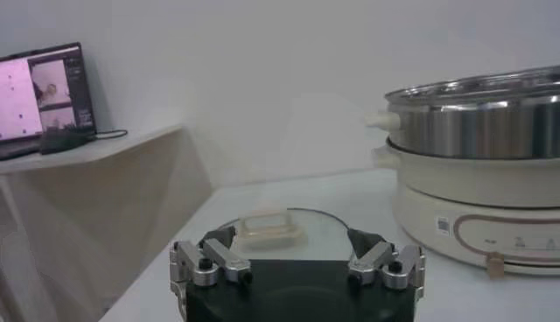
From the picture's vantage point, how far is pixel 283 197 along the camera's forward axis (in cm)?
71.2

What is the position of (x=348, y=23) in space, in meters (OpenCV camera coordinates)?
(0.167, -0.344, 0.708)

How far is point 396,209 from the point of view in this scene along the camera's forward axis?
480 millimetres

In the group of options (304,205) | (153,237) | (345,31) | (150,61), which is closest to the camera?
(304,205)

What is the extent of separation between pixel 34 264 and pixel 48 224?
135 millimetres

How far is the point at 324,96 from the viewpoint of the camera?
2.512ft

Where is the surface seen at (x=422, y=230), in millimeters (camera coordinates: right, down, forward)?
(203, 98, 413)

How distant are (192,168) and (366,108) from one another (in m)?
0.54

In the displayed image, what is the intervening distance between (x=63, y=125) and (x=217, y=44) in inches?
20.46

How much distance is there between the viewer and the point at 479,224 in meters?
0.34

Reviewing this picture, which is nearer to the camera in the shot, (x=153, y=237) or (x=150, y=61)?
(x=150, y=61)

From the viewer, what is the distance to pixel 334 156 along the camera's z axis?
80.4 cm

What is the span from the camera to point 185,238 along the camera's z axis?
0.60 meters

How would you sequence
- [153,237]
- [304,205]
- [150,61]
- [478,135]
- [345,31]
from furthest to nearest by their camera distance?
[153,237]
[150,61]
[345,31]
[304,205]
[478,135]

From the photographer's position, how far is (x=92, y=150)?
1.828ft

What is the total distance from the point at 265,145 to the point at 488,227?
58.2 centimetres

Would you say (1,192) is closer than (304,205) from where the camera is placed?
No

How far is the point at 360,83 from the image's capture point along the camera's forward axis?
29.26 inches

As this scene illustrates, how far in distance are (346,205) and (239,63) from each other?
466 millimetres

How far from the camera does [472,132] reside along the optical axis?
0.32m

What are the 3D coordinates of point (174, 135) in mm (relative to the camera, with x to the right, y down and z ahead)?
(-318, -81, 856)

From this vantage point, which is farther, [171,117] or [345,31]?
[171,117]

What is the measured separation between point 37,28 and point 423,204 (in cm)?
110.0
